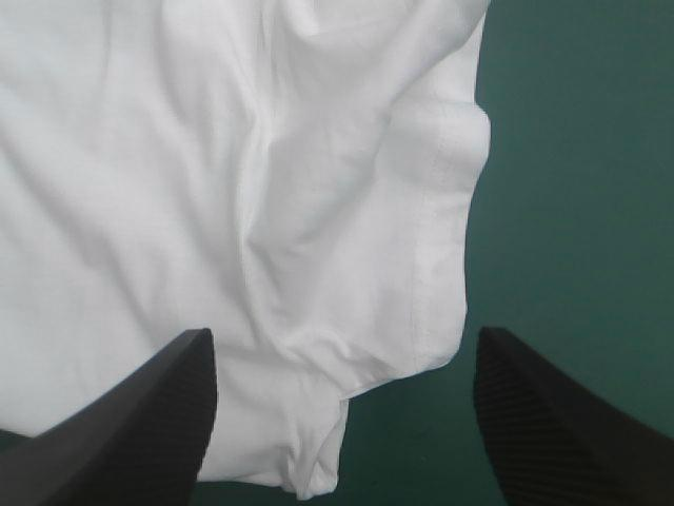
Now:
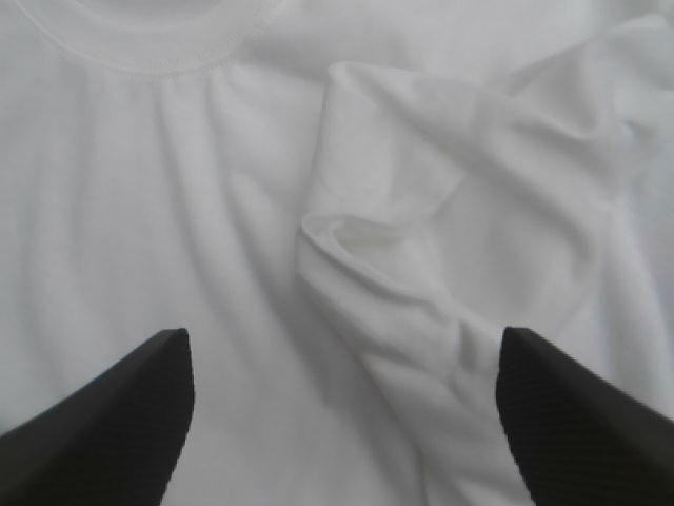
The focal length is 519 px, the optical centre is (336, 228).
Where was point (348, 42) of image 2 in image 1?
out of view
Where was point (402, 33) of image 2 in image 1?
out of view
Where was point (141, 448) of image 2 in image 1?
on the gripper
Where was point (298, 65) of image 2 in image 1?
out of view
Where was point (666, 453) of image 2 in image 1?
on the gripper
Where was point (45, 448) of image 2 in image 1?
on the gripper
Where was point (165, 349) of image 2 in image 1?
on the gripper
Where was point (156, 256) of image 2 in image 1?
out of view
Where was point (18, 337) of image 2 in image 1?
out of view
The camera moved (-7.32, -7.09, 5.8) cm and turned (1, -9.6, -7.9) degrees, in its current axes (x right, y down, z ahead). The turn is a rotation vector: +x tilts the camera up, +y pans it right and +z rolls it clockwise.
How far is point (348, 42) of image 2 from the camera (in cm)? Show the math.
In image 1: out of view, so can't triangulate
Estimated depth ≈ 23.3 cm
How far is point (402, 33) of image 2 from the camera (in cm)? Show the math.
In image 1: out of view, so can't triangulate
Estimated depth ≈ 22.7 cm
